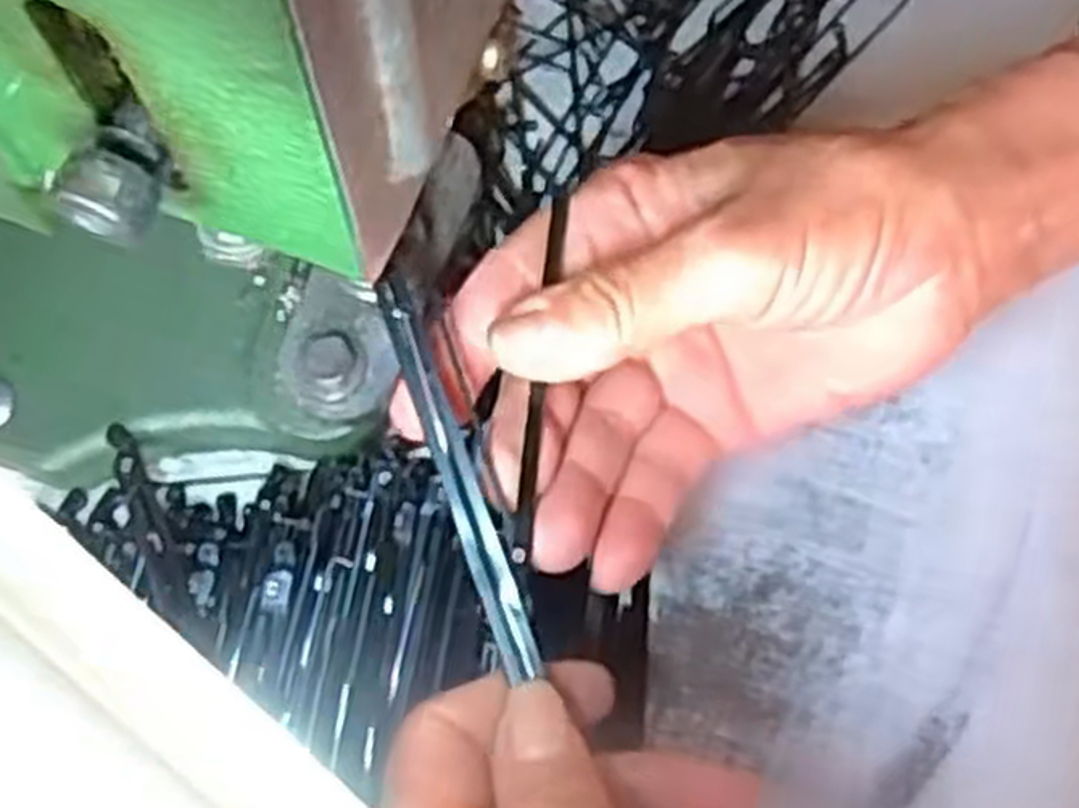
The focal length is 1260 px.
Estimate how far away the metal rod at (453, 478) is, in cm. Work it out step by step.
Endpoints: (389, 277), (530, 681)
True size: about 9.0 cm
Size in pixels = sqrt((530 - 389)^2 + (681 - 277)^2) = 428 px
Depth = focal length * true size / size in pixels = 1260 * 9.0 / 428 = 26.5 cm
